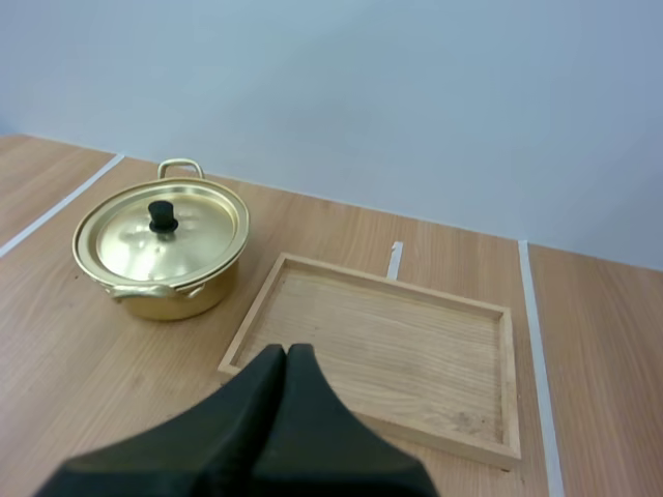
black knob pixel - <161, 216>
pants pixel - Not in the image.
